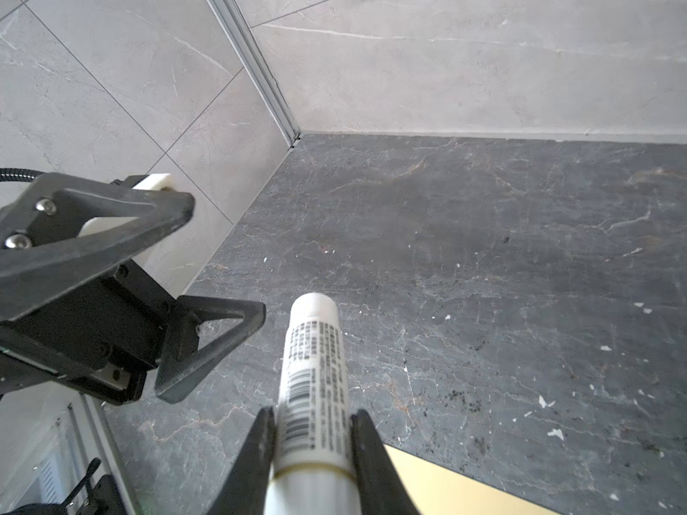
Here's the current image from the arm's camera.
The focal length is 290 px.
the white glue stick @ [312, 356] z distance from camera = 10.4 centimeters
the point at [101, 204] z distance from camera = 12.2 centimeters
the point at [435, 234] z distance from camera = 43.2 centimeters
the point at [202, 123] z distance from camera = 60.7 centimeters
